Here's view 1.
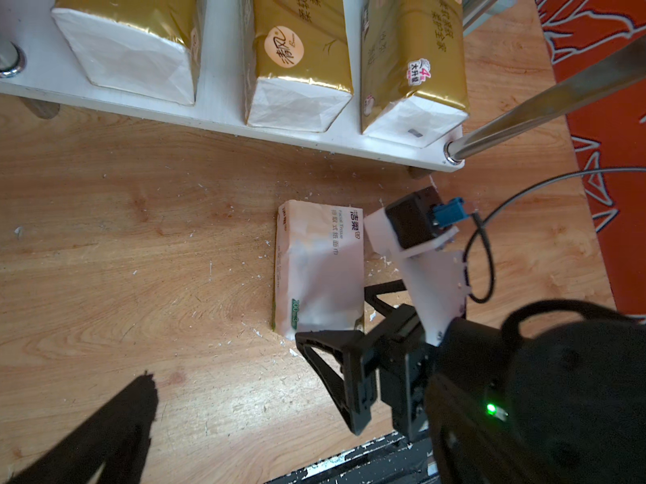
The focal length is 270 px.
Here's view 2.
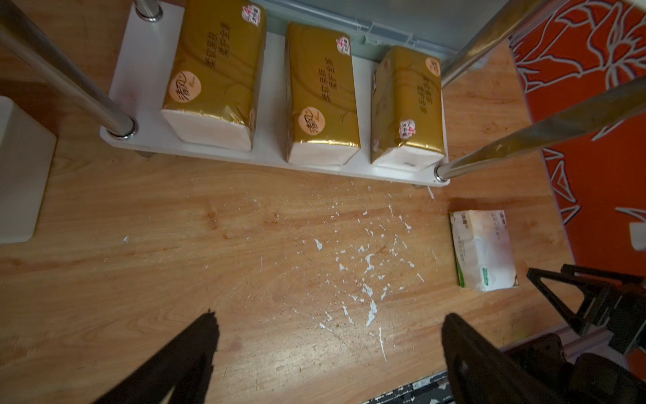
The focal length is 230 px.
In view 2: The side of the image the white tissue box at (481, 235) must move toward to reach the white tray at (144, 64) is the left.
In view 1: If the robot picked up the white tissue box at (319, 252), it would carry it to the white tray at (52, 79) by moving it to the left in the frame.
